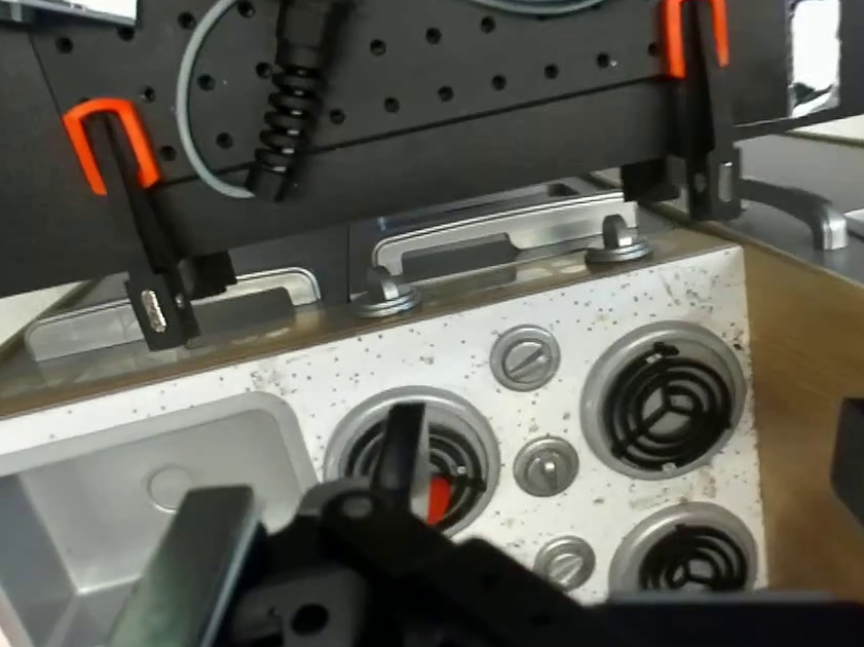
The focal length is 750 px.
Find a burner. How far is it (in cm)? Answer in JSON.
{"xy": [666, 381], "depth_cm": 55.2}
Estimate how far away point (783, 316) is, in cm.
51.3
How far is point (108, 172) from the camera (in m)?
0.327
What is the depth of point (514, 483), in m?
0.590
